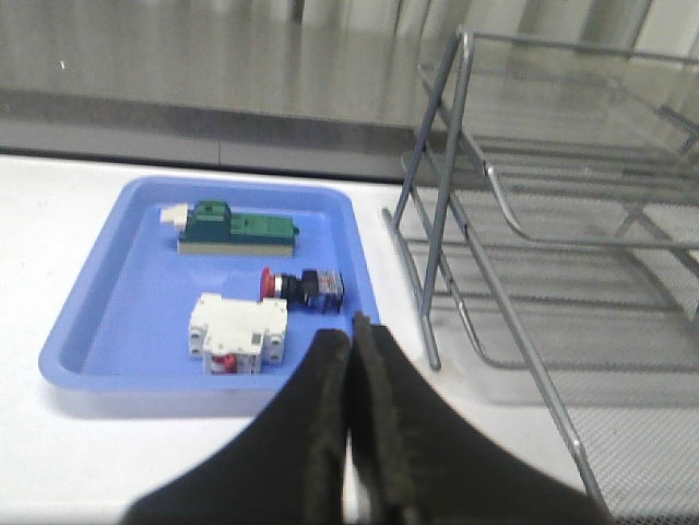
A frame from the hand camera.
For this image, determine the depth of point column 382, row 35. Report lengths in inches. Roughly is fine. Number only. 47
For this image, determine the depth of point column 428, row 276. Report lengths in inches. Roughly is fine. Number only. 20
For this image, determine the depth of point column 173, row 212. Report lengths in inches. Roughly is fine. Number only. 22
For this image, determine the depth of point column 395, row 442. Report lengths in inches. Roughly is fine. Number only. 3
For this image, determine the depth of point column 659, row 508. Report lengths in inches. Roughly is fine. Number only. 15
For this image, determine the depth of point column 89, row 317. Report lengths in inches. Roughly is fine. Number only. 18
